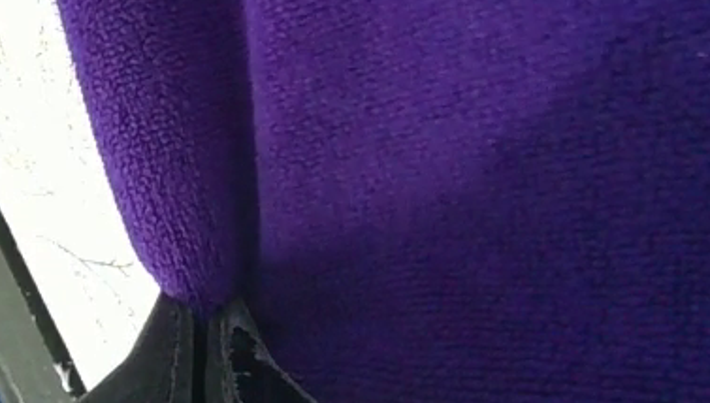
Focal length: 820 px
Input: the depth at pixel [396, 298]?
A: 0.068 meters
B: 0.123 meters
Output: B
Input: Is pixel [274, 253] set back farther from the camera than the purple towel at pixel [629, 31]?
A: No
B: Yes
Output: B
Input: Need to know the nearer one: pixel [283, 238] or pixel [532, 204].
A: pixel [283, 238]
B: pixel [532, 204]
Output: B
Input: Not the pixel distance, the real one: how far is the purple towel at pixel [629, 31] from pixel [396, 298]?
A: 0.131 meters
B: 0.080 meters
C: 0.049 meters
D: 0.030 meters
Output: C
Input: From this vantage point, how far off is pixel [484, 238]?
A: 0.114 meters
B: 0.058 meters
C: 0.041 meters
D: 0.081 meters
Output: A
